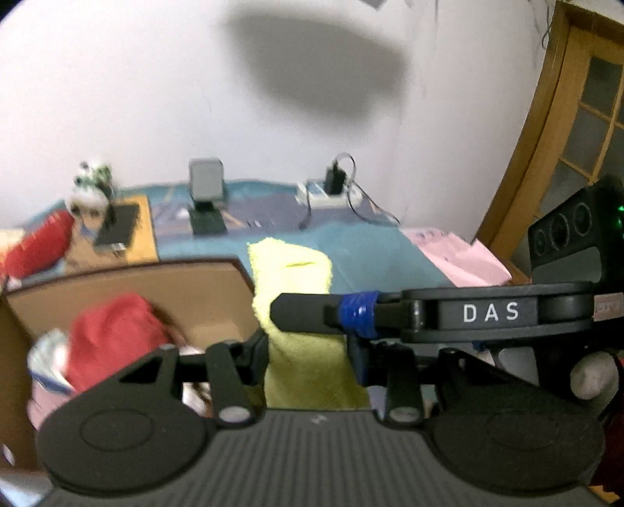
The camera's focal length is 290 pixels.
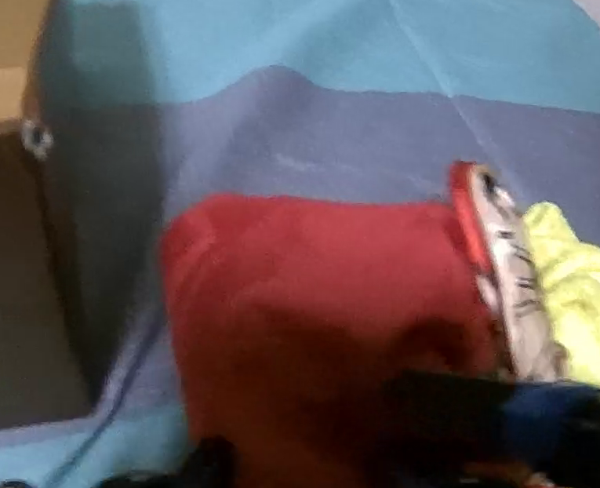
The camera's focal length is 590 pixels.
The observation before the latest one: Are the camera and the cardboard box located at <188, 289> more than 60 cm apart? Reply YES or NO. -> NO
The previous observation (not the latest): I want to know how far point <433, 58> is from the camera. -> Close to 68.2 cm.
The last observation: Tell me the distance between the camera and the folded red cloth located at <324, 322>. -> Close to 15.0 cm.
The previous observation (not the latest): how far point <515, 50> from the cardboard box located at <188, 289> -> Looks like 141.1 cm.
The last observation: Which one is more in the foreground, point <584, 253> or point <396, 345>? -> Point <396, 345>, by the look of it.
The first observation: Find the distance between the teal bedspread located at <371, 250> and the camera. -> It's 62.2 cm away.
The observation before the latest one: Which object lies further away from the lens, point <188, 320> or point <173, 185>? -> It's point <173, 185>.
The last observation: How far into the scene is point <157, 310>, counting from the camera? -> Roughly 19.7 cm.
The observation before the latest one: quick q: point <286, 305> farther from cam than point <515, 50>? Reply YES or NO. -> NO
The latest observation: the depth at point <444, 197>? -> 27.0 cm or so.
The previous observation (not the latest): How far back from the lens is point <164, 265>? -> About 29.9 cm.
